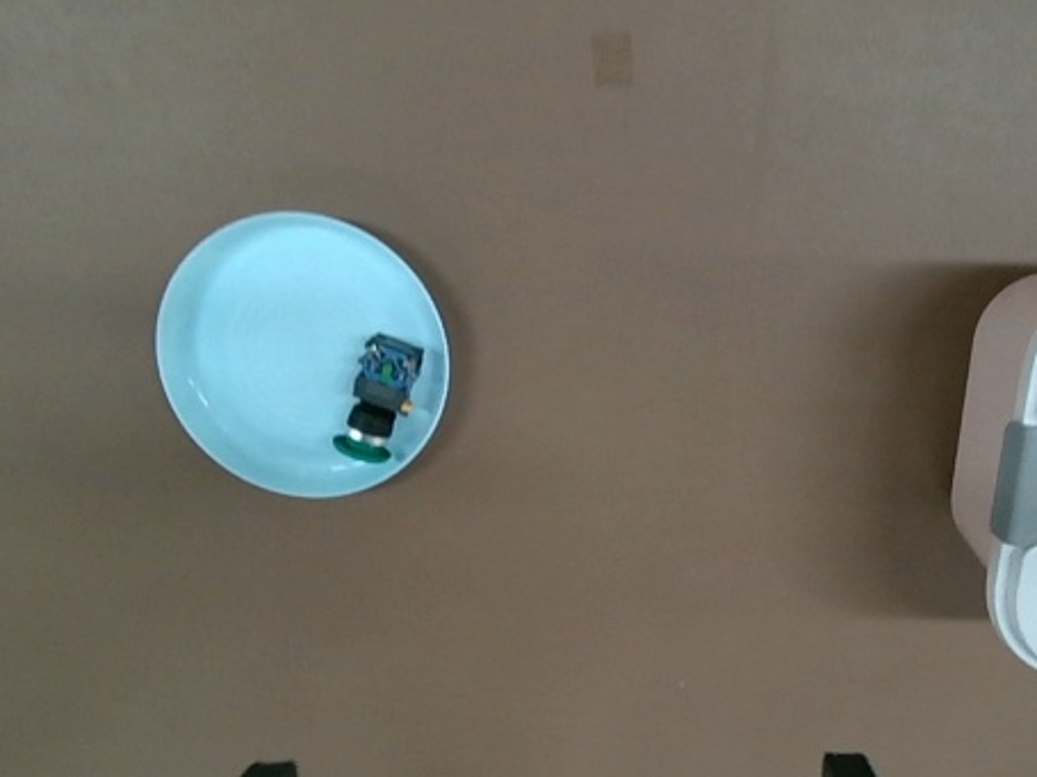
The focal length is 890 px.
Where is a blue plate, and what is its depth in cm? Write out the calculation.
Location: (274, 304)
Opposite edges: (158, 355), (447, 355)
Apparent size = 447 - 158 = 289 px
True size: about 18.8 cm
Distance from the camera = focal length * true size / apparent size = 890 * 18.8 / 289 = 57.9 cm
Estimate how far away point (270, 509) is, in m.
0.613
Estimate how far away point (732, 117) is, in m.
0.542
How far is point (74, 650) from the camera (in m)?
0.642
